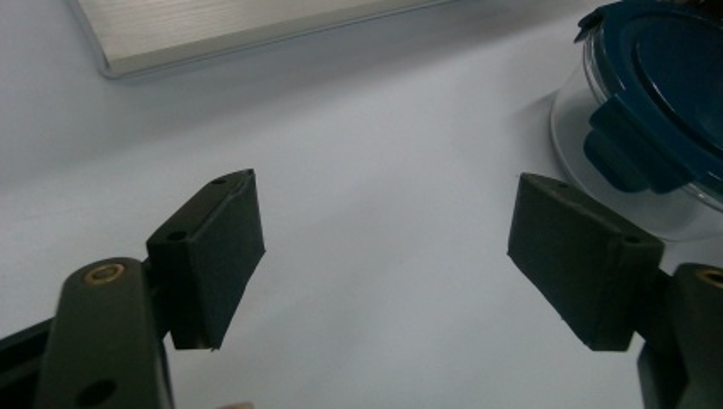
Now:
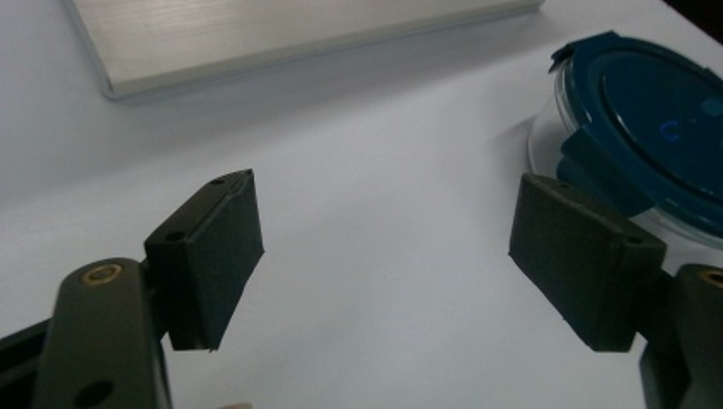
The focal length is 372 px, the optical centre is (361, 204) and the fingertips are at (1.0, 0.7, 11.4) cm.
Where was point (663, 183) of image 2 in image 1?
[704, 156]
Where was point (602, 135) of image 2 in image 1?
[636, 104]
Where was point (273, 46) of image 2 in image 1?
[278, 20]
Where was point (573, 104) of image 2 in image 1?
[604, 73]
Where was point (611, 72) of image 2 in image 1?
[645, 38]
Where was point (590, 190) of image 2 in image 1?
[621, 164]
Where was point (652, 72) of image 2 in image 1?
[690, 37]
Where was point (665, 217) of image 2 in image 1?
[705, 192]
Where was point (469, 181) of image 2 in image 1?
[488, 162]
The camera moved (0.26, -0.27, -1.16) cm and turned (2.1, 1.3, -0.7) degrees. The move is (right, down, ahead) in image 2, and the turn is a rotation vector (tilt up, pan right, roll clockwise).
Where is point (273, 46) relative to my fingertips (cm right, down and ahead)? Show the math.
In image 1: (278, 20)
Lens distortion: small, but the parallax is too slight for a reliable depth
Depth ≈ 23.9 cm
Right of the camera = (x - centre x) × depth / focal length = (273 - 361) × 23.9 / 372 = -5.7 cm
Down from the camera = (y - centre y) × depth / focal length = (46 - 204) × 23.9 / 372 = -10.2 cm
Offset = (right, down, depth) - fingertips = (-5.7, -10.2, 23.9) - (1.0, 0.7, 11.4) = (-6.7, -10.9, 12.5) cm
Would the fingertips close on that exact spot? no
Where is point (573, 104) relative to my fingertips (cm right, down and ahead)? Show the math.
In image 1: (604, 73)
Lens distortion: small
Without the rotation = (604, 73) rotated by (-2.1, -1.3, 0.7) degrees = (591, 93)
Disparity in x = 591 - 573 = 18 px
Pixels from centre = 591 - 361 = 230 px
Depth = (focal length × move right - pixels from centre × move ahead) / disparity = (372 × 0.26 - 230 × (-1.16)) / 18 = (96.72 - (-266.8)) / 18 = 363.52 / 18 = 20.2 cm
Right of the camera = (x - centre x) × depth / focal length = (573 - 361) × 20.2 / 372 = 11.5 cm
Down from the camera = (y - centre y) × depth / focal length = (104 - 204) × 20.2 / 372 = -5.4 cm
Offset = (right, down, depth) - fingertips = (11.5, -5.4, 20.2) - (1.0, 0.7, 11.4) = (10.5, -6.1, 8.8) cm
Would the fingertips close on that exact spot? no
